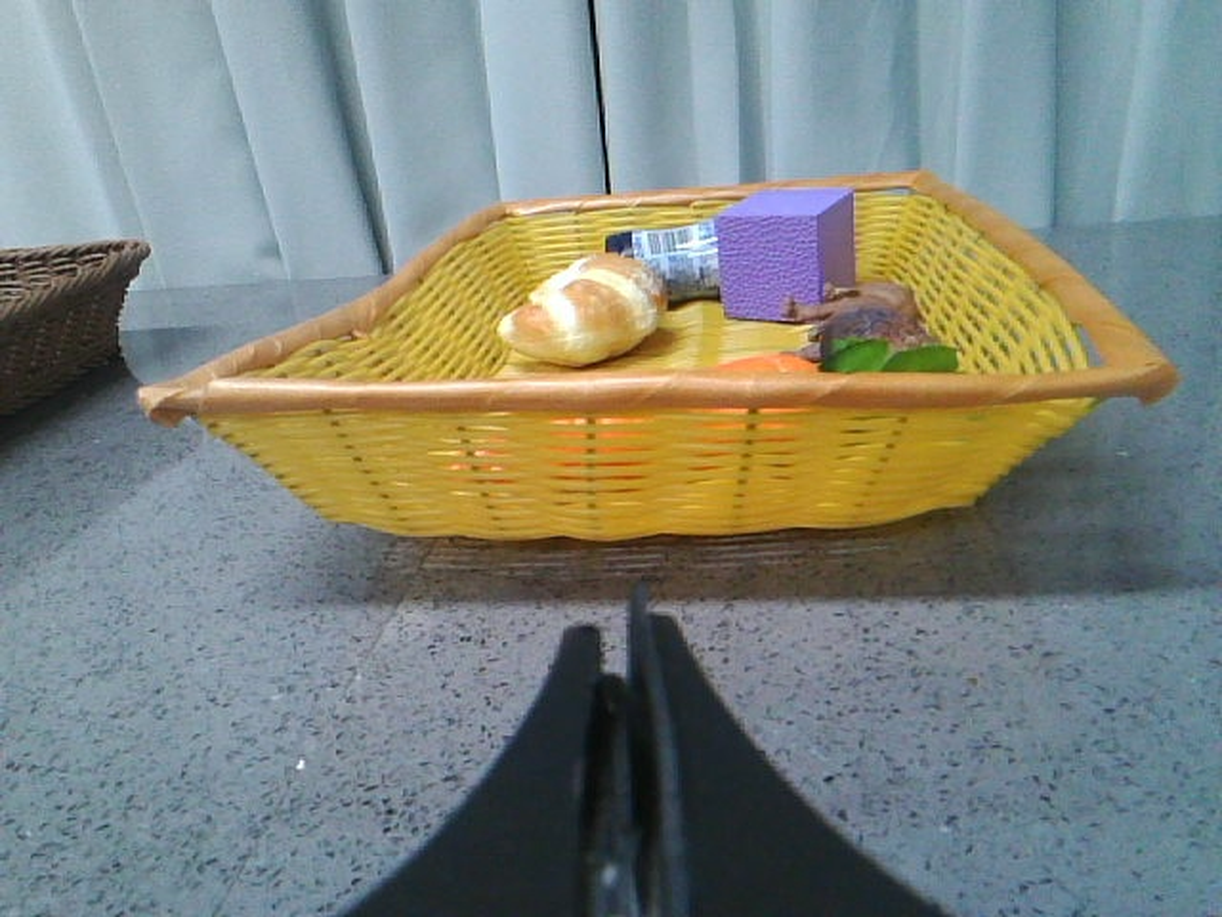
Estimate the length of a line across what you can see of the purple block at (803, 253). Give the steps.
Actual span: about 7.6 cm
Edge pixels: (719, 256), (855, 252)
Apparent span = sqrt((855 - 719)^2 + (256 - 252)^2) = 136 px
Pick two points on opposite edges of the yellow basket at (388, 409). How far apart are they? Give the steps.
Actual span: about 28.6 cm
Edge pixels: (144, 407), (1134, 328)
Apparent span = sqrt((1134 - 144)^2 + (407 - 328)^2) = 993 px
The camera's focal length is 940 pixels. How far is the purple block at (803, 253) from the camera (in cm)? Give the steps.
Distance = focal length * actual span / apparent span = 940 * 7.6 / 136 = 52.5 cm
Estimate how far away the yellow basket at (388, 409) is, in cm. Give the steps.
Distance = focal length * actual span / apparent span = 940 * 28.6 / 993 = 27.1 cm
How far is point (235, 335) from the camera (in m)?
0.66
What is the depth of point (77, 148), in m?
0.78
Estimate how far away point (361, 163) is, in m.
0.78
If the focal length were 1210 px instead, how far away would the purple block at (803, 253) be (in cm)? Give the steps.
Distance = focal length * actual span / apparent span = 1210 * 7.6 / 136 = 67.6 cm
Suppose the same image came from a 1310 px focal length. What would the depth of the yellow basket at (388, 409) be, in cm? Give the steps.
Distance = focal length * actual span / apparent span = 1310 * 28.6 / 993 = 37.7 cm
